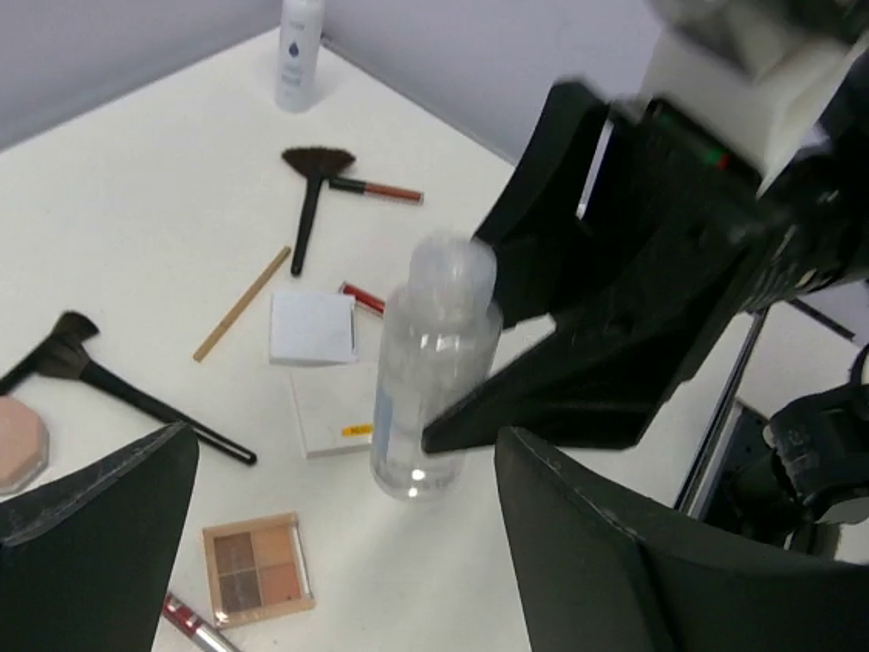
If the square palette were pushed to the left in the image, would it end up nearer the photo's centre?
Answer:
no
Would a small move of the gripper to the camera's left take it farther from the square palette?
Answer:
no
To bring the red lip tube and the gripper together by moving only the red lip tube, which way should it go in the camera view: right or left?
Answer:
right
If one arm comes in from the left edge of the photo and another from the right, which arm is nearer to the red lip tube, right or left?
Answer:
left
